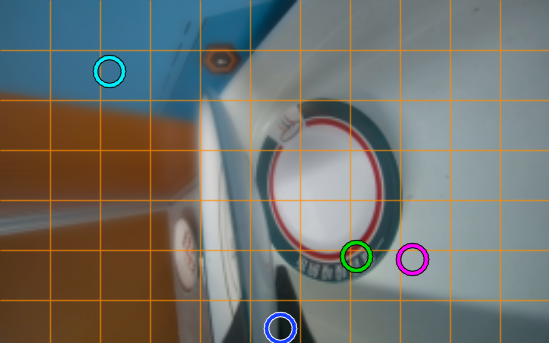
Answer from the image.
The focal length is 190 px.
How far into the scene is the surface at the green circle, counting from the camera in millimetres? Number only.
201
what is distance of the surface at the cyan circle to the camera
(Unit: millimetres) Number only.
206
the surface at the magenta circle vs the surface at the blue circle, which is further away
surface at the magenta circle
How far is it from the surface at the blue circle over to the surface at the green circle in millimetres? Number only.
167
